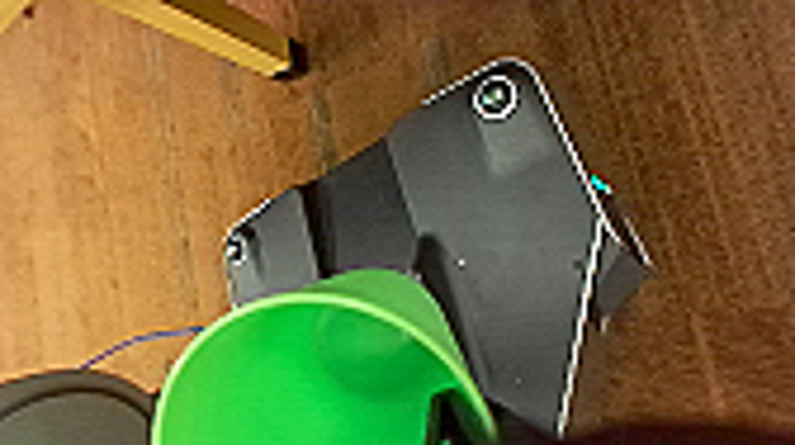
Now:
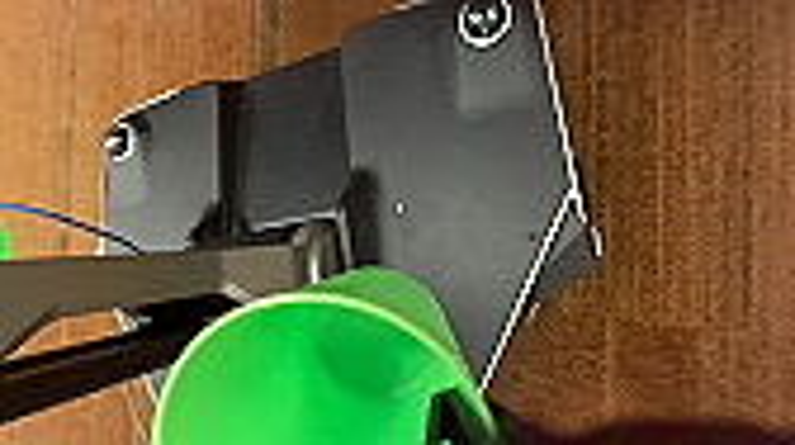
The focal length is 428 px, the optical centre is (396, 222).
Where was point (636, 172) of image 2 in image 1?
[680, 171]
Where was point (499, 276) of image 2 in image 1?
[558, 302]
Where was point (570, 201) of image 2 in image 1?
[601, 227]
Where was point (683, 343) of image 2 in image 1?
[775, 322]
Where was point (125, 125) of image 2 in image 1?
[237, 236]
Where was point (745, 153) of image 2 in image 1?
[786, 132]
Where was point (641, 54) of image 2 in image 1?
[654, 65]
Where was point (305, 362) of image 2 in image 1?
moved
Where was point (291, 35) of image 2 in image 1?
[342, 123]
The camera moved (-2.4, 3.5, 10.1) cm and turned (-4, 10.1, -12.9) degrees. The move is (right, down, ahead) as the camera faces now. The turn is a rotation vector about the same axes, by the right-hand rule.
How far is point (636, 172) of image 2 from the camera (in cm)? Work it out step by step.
Same point in image 1: (680, 171)
Lens distortion: small
With the camera's turn undone = (680, 171) rotated by (4, -10.1, 12.9) degrees = (590, 198)
Parallax in x = 590 - 636 = -46 px
Pixels from centre = 590 - 396 = 194 px
Depth = (focal length * move right - pixels from centre * move ahead) / parallax = (428 * (-2.4) - 194 * 10.1) / (-46) = (-1027.2 - 1959.4) / (-46) = -2986.6 / (-46) = 64.9 cm
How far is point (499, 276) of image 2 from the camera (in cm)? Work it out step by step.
Same point in image 1: (558, 302)
Lens distortion: small
With the camera's turn undone = (558, 302) rotated by (4, -10.1, 12.9) degrees = (458, 293)
Parallax in x = 458 - 499 = -41 px
Pixels from centre = 458 - 396 = 62 px
Depth = (focal length * move right - pixels from centre * move ahead) / parallax = (428 * (-2.4) - 62 * 10.1) / (-41) = (-1027.2 - 626.2) / (-41) = -1653.4 / (-41) = 40.3 cm
